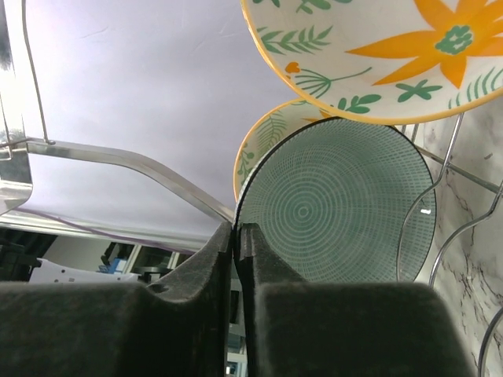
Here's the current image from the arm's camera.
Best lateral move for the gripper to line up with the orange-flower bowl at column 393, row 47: right.
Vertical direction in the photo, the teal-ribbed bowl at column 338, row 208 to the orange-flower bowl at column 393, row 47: up.
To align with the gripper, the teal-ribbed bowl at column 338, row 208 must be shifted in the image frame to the left.
